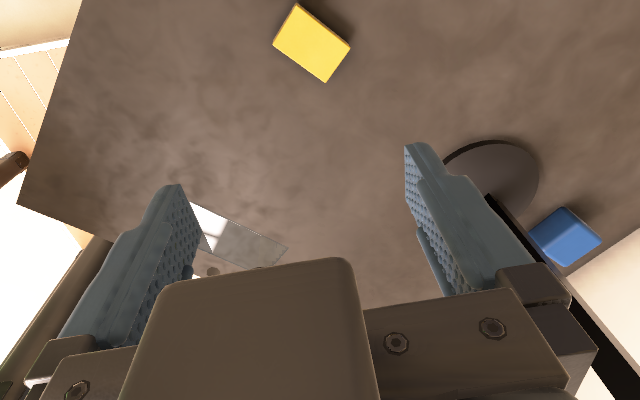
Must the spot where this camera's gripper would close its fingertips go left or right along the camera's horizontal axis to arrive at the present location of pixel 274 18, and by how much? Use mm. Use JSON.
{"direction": "left", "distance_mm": 28}

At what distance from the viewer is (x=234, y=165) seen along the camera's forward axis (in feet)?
1.23

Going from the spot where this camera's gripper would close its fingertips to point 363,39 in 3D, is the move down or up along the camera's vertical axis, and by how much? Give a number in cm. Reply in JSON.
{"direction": "up", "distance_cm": 13.6}

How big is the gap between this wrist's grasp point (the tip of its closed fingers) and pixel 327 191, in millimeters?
244

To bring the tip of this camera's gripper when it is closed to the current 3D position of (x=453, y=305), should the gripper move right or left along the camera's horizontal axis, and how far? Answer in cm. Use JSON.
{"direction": "right", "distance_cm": 3.6}

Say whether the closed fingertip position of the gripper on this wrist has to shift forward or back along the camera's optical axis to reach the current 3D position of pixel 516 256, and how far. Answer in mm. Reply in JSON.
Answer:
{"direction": "back", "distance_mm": 68}

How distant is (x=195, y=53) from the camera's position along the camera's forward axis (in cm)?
31.0

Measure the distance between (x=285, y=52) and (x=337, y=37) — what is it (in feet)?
0.15

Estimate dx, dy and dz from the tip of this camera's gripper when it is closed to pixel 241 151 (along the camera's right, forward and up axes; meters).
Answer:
(-0.070, 0.208, 0.046)

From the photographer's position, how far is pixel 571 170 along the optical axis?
40.7 cm

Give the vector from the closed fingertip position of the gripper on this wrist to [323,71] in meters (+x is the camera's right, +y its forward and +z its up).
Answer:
(0.013, 0.150, 0.107)

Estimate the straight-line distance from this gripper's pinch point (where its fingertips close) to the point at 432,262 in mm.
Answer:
65

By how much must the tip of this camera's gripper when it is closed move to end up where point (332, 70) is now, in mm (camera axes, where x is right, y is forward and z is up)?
(21, 150, 108)

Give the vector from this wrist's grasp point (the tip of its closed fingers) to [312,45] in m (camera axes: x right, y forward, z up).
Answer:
(0.004, 0.137, 0.124)

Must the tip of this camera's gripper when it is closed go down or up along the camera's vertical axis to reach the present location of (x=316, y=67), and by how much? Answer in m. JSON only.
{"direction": "up", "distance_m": 0.109}

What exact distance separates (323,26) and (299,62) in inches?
1.34

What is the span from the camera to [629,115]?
0.37 metres

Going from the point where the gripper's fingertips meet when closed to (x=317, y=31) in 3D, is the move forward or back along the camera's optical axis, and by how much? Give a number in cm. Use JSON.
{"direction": "forward", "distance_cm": 13.2}

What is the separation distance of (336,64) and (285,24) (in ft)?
0.17

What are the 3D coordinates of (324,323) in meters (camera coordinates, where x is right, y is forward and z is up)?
(0.001, 0.046, -0.016)
